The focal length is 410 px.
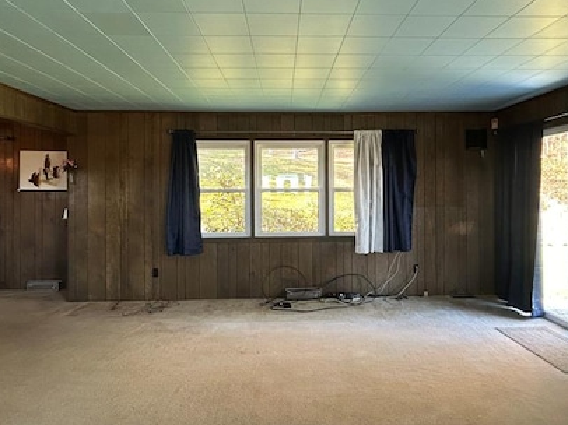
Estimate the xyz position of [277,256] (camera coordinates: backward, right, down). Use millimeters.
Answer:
(-5458, -75, 571)

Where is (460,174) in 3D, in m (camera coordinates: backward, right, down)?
(-5.45, 2.41, -0.53)

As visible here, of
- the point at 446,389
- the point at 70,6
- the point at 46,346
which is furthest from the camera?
the point at 46,346

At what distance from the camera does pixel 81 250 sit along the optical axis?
17.7 feet

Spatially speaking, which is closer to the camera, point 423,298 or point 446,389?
point 446,389

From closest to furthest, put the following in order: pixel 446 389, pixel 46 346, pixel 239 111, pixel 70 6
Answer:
pixel 70 6 < pixel 446 389 < pixel 46 346 < pixel 239 111

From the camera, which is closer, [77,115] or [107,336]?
[107,336]

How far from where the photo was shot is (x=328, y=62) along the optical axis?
3275 mm

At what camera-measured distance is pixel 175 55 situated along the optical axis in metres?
3.10

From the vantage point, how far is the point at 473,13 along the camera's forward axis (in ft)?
7.71

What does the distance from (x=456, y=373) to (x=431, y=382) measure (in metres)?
0.28

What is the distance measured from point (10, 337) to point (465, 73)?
4.98 metres

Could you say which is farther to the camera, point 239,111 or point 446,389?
point 239,111

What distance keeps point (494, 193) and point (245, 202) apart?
3332 mm

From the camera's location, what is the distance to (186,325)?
443 centimetres

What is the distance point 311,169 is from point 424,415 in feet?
11.4

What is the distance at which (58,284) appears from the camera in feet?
19.6

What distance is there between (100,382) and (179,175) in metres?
2.78

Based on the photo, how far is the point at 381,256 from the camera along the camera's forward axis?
5.50 meters

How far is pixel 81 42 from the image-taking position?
284 centimetres

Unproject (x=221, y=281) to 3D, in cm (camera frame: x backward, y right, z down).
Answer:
(-544, -81, 89)

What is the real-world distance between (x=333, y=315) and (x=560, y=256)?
8.27ft

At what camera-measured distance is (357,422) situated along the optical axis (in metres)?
2.53
